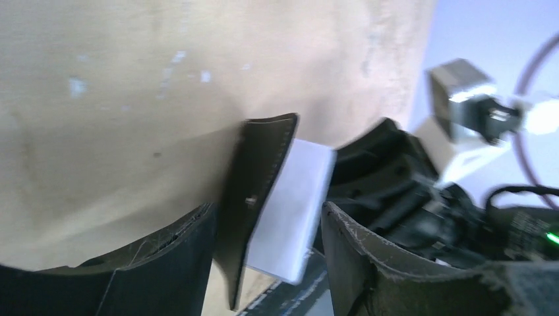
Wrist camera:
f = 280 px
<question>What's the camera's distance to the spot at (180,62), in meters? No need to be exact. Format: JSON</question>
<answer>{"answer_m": 0.16}</answer>
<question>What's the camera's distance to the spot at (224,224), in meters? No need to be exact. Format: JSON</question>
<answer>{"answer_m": 0.20}</answer>
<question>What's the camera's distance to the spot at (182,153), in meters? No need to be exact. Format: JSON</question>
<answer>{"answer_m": 0.18}</answer>
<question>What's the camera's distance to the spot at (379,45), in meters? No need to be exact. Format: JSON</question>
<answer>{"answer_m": 0.40}</answer>
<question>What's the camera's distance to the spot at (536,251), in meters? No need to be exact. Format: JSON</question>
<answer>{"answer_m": 0.17}</answer>
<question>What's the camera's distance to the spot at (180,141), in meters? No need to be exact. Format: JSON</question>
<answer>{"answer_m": 0.17}</answer>
